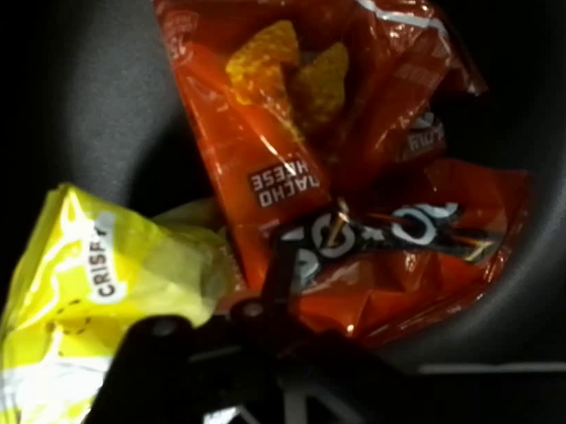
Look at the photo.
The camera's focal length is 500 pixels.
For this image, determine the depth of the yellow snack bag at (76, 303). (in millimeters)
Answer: 137 mm
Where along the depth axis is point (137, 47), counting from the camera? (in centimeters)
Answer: 19.3 cm
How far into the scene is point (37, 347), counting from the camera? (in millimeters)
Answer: 134 mm
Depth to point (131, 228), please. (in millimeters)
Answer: 139 mm
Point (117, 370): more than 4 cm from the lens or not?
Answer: Yep
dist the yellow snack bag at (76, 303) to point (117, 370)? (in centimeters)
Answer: 4.6 cm
